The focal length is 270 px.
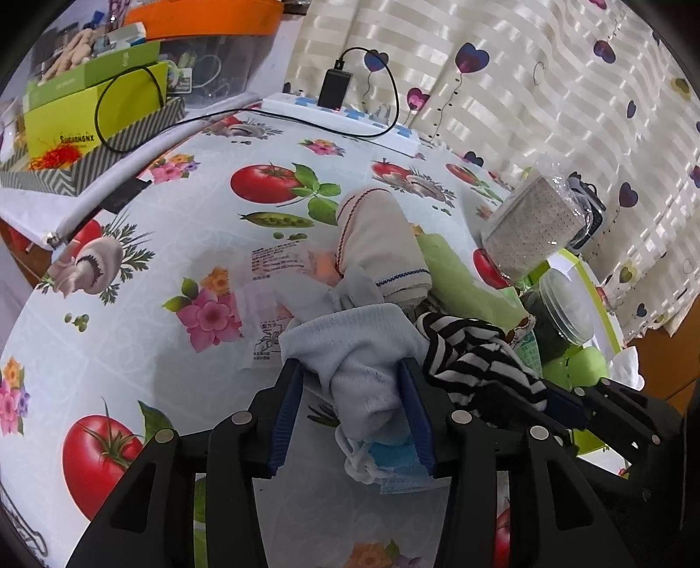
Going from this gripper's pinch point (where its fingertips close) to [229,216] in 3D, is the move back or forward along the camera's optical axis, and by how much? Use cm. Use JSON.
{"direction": "forward", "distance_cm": 5.6}

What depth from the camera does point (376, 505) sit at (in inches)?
4.13

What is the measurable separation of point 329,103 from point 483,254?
1.052 feet

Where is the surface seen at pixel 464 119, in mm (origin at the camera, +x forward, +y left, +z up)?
(405, -223, 346)

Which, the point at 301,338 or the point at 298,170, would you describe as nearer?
the point at 301,338

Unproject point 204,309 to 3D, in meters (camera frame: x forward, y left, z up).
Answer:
(0.139, 0.083, -0.008)

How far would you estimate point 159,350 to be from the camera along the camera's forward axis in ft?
0.38

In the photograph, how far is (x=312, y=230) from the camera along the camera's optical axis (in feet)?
0.66

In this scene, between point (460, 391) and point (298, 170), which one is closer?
point (460, 391)

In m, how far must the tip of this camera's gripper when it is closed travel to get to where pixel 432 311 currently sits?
0.07

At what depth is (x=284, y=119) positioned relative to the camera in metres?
0.34

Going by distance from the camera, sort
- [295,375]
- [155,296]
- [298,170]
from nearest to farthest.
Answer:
1. [295,375]
2. [155,296]
3. [298,170]

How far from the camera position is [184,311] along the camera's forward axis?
13.4 centimetres

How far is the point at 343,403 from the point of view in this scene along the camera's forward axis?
0.10 meters

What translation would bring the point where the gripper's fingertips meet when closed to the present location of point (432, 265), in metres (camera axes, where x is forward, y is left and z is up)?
(0.039, -0.054, 0.055)

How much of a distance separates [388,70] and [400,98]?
70 mm

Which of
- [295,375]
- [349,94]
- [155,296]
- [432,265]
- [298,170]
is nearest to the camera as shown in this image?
[295,375]

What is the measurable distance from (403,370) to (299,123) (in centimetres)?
38.6

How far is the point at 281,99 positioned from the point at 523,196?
370 mm

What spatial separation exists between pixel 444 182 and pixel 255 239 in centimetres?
29.4

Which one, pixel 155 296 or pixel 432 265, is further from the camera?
pixel 432 265

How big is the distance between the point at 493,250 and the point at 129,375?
1.037 feet

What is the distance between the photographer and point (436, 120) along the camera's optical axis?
0.43 meters

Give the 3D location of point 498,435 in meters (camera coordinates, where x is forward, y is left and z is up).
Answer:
(0.065, -0.045, -0.042)

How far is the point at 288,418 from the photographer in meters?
0.08

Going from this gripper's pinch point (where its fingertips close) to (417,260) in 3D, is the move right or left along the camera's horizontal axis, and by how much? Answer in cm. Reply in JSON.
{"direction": "right", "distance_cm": 3.7}

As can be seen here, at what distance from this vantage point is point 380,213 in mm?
143
